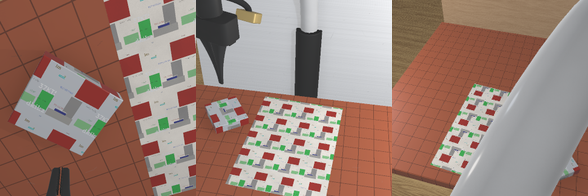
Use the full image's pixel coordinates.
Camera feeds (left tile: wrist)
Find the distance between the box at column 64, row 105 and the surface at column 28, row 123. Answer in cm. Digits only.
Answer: 4.4
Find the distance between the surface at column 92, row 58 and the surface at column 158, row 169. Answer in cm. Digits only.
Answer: 18.1
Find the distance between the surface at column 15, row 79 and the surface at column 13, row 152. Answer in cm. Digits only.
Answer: 9.8
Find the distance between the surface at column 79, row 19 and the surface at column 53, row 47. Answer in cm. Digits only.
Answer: 3.7
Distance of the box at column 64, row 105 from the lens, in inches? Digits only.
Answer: 8.6
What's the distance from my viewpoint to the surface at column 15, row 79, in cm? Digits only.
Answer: 22.2
